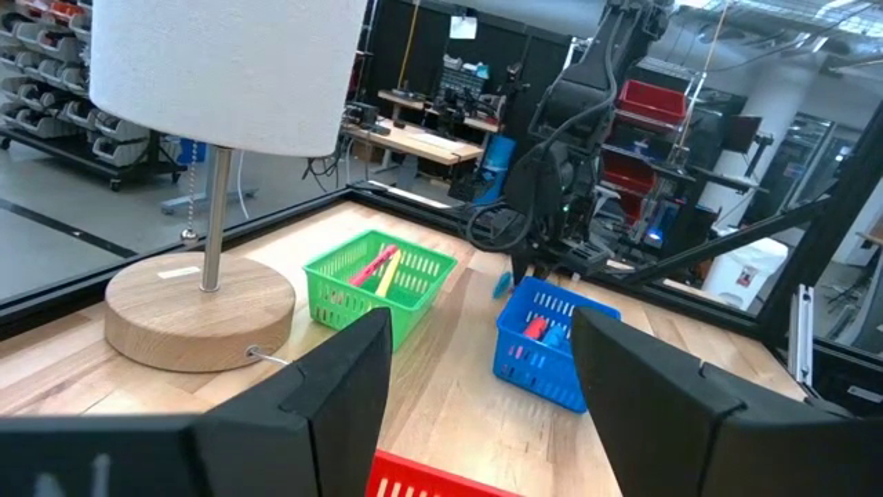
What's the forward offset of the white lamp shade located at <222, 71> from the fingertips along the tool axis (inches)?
Close to 7.3 in.
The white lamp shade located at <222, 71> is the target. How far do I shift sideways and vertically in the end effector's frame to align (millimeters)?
Move 142 mm left and 67 mm up.
